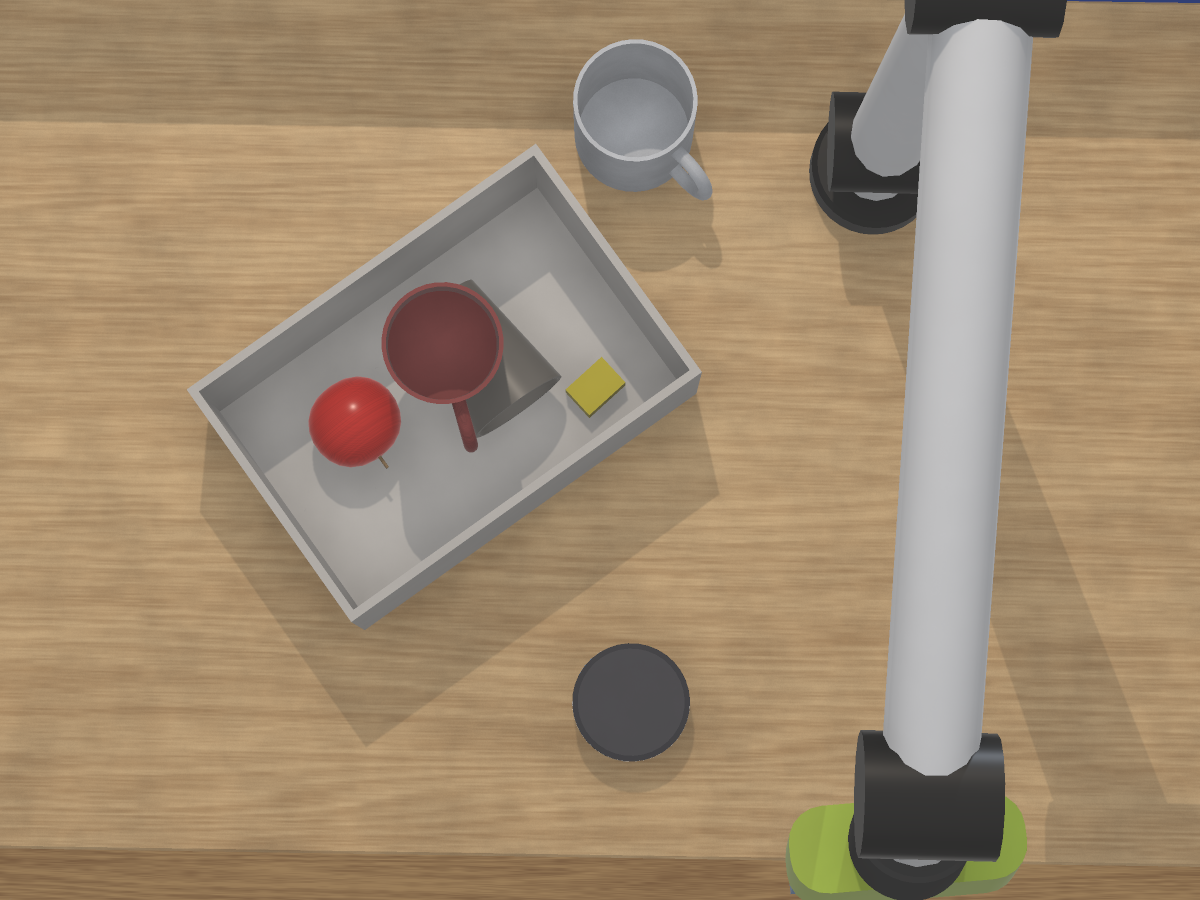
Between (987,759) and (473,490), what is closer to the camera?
(987,759)

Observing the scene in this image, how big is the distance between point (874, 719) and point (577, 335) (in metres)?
0.357

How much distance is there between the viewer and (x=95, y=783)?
2184 mm

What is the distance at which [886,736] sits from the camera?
1680 millimetres

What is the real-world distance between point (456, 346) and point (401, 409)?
99mm

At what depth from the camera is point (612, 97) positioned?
87.98 inches

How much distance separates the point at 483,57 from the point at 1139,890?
1319 millimetres

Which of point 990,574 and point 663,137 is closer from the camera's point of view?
point 990,574

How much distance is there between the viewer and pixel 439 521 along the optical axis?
2202 mm

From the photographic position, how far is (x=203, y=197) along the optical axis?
2.231 m

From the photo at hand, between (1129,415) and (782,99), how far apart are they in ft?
1.144

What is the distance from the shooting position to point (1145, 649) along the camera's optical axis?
2.195 meters

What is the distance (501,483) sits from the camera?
2.205 meters

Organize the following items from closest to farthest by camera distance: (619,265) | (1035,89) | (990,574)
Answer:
(990,574), (619,265), (1035,89)

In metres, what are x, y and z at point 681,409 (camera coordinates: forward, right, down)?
(2.214, 0.060, -0.030)

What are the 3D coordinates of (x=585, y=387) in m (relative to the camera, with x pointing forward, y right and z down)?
(2.194, -0.011, -0.046)

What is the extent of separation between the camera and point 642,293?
2102 mm
